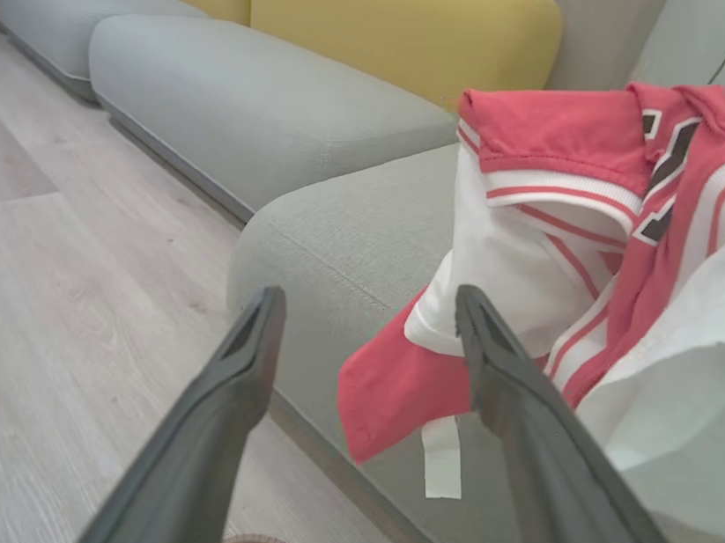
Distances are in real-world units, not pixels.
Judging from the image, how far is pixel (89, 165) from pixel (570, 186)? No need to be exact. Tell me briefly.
Looks like 143 centimetres.
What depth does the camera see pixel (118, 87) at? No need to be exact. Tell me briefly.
Looks like 133 centimetres.
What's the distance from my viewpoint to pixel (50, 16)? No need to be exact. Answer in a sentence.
That's 153 centimetres.
